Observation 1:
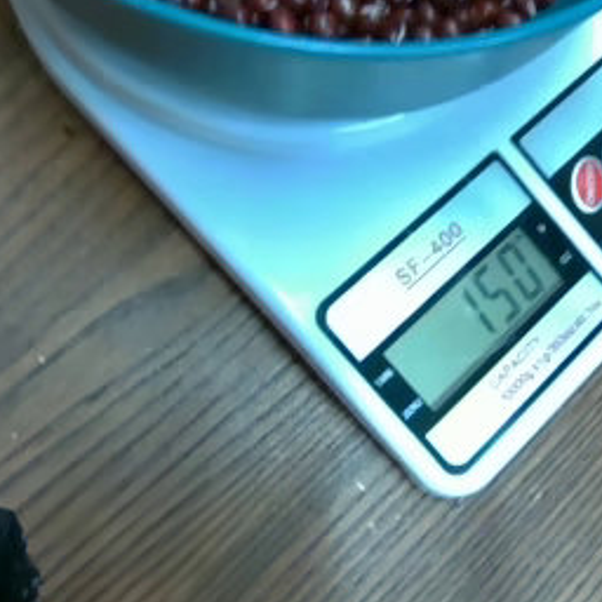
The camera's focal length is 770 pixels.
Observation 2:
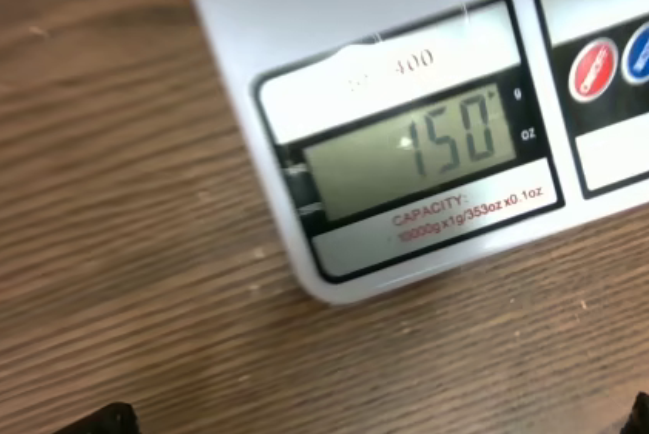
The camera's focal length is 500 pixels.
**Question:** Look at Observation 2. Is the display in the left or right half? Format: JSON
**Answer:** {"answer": "right"}

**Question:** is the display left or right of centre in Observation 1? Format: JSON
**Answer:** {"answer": "right"}

